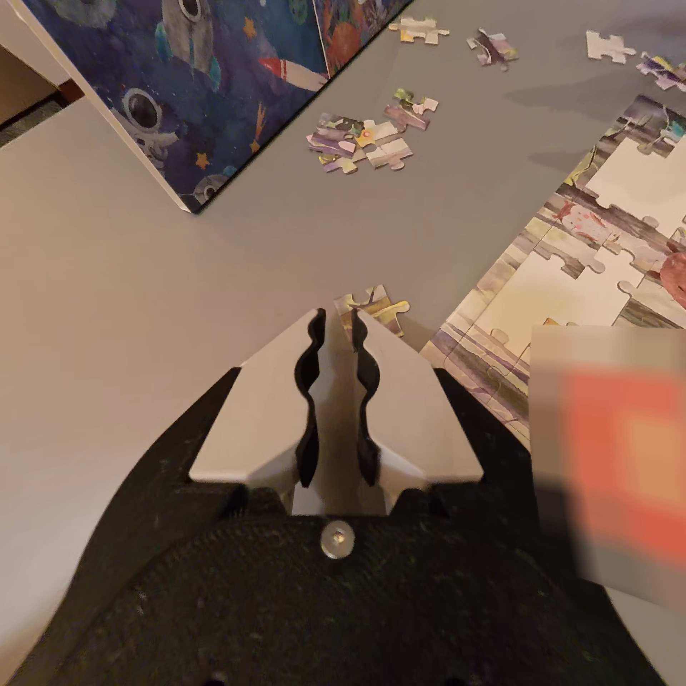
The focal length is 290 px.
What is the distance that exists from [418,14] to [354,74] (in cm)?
9.5

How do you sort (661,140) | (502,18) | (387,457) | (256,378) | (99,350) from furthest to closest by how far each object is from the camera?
(502,18) → (661,140) → (99,350) → (256,378) → (387,457)

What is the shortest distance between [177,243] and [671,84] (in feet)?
1.315

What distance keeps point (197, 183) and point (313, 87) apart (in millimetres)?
117

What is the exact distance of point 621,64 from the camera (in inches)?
9.41

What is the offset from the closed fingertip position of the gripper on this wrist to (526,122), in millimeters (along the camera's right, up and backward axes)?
(138, 151, -64)

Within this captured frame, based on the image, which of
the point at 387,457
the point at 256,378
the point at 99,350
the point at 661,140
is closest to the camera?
the point at 387,457

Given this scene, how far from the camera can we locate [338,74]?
223 mm

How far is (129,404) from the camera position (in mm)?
147

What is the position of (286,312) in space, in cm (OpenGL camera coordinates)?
(-3.3, 1.8, -16.6)

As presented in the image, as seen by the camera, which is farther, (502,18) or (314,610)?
(502,18)

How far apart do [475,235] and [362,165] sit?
0.091 m

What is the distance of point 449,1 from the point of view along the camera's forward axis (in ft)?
0.834

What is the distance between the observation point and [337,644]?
39 millimetres

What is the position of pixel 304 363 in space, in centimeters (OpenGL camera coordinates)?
(-1.3, -0.7, -9.9)

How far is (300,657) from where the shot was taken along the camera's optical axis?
0.126 feet

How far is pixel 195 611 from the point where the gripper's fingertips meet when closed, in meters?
0.125

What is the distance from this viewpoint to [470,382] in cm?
15.8

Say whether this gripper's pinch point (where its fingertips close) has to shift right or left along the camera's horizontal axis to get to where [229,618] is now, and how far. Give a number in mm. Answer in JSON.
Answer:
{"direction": "left", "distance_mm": 16}

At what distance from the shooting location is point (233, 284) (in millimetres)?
169

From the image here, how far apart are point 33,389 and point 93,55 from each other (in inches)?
6.11

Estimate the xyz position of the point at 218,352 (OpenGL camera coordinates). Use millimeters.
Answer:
(-68, -5, -157)

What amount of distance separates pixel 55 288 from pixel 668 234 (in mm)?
382

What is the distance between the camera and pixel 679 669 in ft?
0.407

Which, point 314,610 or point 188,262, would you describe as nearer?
point 314,610

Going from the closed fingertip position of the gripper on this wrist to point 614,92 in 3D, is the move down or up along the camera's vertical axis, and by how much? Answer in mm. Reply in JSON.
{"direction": "up", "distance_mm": 185}
